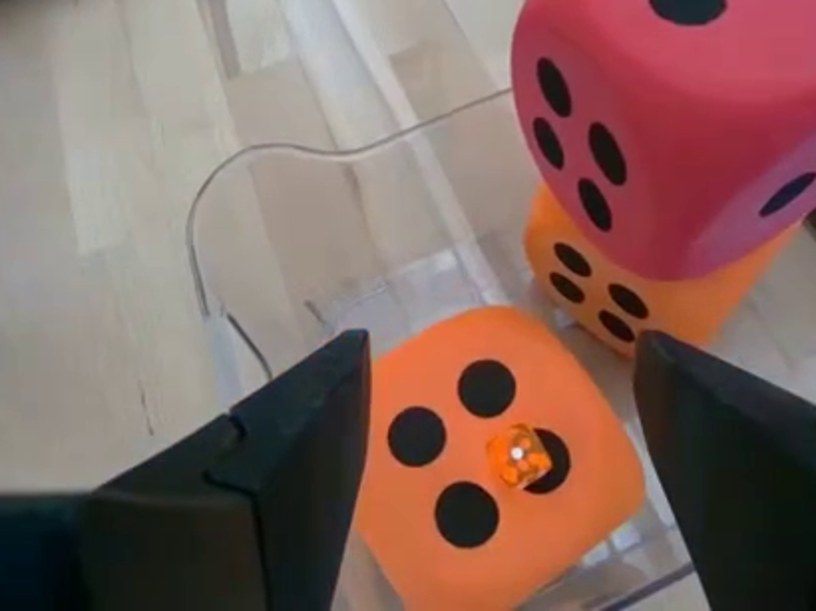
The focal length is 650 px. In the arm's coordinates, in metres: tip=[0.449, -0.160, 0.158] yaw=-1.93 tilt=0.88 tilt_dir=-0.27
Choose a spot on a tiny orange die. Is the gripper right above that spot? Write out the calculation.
Tiny orange die: at (516, 458)
Where the gripper would land: (515, 463)
Gap right in the picture ≈ 0.001 m
Gap up in the picture ≈ 0.001 m
Picture right, in the arm's axes = (cos(yaw), sin(yaw)) = (cos(-1.93), sin(-1.93)) = (-0.352, -0.936)
Picture up, in the arm's axes = (-sin(yaw), cos(yaw)) = (0.936, -0.352)
Move = gap right × picture right + gap up × picture up = 0.001 × (-0.352, -0.936) + 0.001 × (0.936, -0.352) = (0.001, -0.001) m
Goal = tip + move = (0.449, -0.160) + (0.001, -0.001) = (0.450, -0.161) m
Length of the move = √(0.001² + (-0.001)²) = 0.001 m
Lined up (within 0.02 m)? 0.001 < 0.02, so yes
